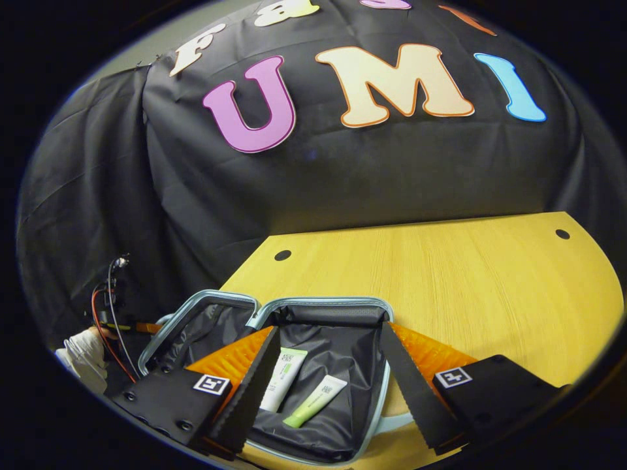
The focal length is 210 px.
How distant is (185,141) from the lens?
58.0 cm

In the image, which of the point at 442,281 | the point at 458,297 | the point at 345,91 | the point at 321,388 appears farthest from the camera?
the point at 345,91

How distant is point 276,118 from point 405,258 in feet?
1.79

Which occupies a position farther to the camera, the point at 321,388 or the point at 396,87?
the point at 396,87

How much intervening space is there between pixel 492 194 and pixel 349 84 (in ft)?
1.81

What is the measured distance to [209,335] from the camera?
36.9 centimetres

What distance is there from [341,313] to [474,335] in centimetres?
24.4

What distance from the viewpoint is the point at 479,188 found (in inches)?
18.15

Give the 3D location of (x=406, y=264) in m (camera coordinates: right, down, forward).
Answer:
(0.221, 0.078, 0.459)

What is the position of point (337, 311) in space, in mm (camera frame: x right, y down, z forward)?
(38, 142, 319)

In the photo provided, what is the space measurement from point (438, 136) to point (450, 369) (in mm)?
581

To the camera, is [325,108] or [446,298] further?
[325,108]

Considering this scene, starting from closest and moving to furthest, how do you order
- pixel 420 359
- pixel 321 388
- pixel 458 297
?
pixel 420 359
pixel 321 388
pixel 458 297

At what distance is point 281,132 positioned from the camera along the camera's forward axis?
0.51 meters

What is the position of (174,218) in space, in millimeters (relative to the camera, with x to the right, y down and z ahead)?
(-633, -89, 790)

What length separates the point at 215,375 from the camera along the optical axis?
7.5 centimetres

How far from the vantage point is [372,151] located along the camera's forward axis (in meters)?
0.50

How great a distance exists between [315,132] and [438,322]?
22.66 inches

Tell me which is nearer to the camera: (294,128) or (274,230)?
(294,128)

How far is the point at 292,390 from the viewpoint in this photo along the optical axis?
25.5 centimetres

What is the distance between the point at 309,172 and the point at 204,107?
46.7 cm

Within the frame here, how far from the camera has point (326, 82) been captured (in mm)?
412

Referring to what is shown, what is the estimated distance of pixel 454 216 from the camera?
1.777 feet
